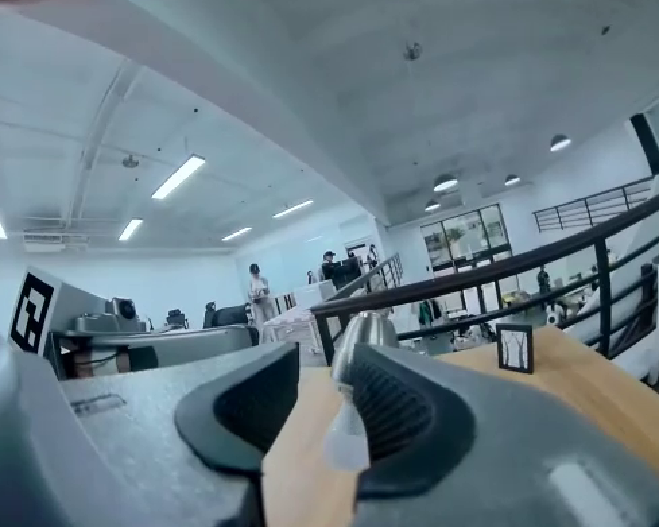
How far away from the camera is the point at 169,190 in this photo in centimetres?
227.9

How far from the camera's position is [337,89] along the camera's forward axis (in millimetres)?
2264

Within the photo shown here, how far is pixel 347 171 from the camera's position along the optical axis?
2.267 metres

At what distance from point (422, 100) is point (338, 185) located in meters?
2.383

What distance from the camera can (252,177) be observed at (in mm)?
4147

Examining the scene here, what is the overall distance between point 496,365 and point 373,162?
5.108 metres

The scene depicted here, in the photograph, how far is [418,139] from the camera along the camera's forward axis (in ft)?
12.888

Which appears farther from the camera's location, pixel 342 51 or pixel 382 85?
pixel 382 85

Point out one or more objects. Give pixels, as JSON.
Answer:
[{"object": "lamp", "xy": [364, 334]}]

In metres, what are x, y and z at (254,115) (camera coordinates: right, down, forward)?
(-0.436, -0.844, 0.940)

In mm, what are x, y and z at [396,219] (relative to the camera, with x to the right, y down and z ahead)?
(2167, -1398, 6202)

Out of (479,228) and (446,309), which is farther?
(446,309)

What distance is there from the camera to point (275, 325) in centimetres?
225.4

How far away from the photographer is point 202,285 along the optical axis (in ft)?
19.242

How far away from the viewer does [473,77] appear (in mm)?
2121

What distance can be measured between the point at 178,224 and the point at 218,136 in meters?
4.046

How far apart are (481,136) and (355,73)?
4.178 metres

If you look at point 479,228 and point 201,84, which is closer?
point 201,84
